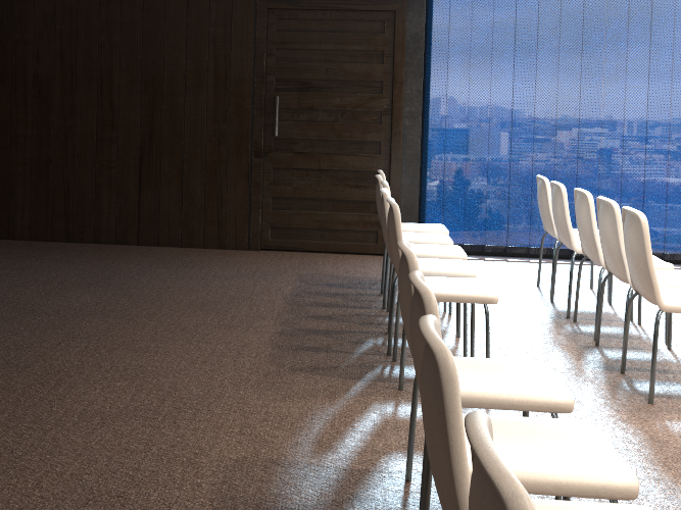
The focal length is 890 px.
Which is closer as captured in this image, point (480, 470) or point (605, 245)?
point (480, 470)

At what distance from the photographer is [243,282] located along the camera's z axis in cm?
697

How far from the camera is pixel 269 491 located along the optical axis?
322cm

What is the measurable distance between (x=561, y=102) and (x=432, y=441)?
7.16m

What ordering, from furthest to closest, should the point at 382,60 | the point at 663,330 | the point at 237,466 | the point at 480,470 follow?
the point at 382,60 > the point at 663,330 > the point at 237,466 > the point at 480,470

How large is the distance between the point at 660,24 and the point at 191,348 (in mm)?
5688

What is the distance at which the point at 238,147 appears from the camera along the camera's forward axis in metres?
8.37

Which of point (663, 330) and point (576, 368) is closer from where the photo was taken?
point (576, 368)

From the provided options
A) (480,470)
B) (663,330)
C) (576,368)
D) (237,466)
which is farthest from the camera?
(663,330)

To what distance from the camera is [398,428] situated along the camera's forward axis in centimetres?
391

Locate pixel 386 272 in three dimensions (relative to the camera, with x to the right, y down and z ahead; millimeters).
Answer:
(309, 115, 6206)

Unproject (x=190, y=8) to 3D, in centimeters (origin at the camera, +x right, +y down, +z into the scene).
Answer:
(-141, -232, 818)

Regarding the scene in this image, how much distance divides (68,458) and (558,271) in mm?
5543

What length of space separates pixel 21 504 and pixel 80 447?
1.70ft

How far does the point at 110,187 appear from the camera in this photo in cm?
847

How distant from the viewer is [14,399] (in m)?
4.01

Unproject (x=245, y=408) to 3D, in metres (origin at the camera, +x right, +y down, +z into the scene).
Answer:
(-0.42, 0.67, 4.06)

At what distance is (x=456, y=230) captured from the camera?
342 inches

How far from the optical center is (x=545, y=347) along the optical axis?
17.7 ft

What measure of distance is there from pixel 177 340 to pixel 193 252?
126 inches

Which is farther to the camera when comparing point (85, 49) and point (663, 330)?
point (85, 49)

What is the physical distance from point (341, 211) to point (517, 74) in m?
2.10

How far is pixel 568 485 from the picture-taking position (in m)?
2.23
